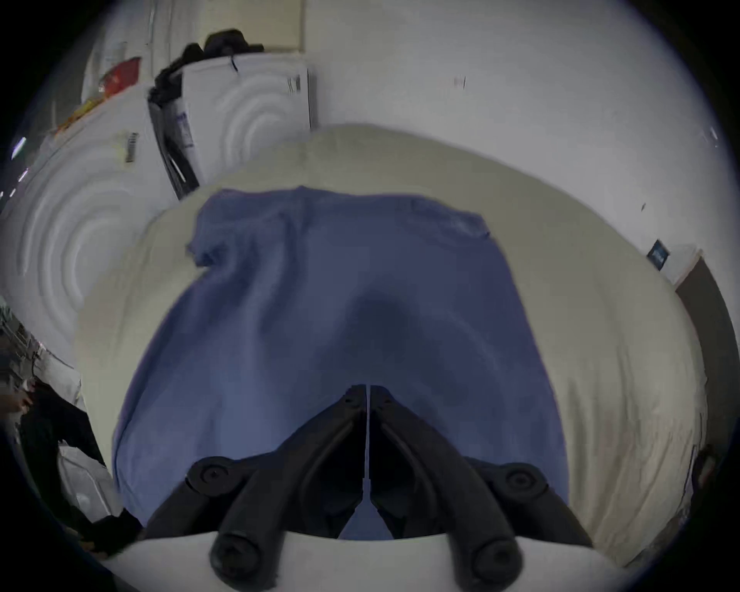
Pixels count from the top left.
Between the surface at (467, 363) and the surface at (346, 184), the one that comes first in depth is the surface at (467, 363).
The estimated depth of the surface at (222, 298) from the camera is 15.8 cm.
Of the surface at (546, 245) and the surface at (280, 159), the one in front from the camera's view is the surface at (546, 245).
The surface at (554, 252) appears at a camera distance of 21.4 cm.
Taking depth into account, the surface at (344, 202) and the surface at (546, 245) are 26.3 cm apart.
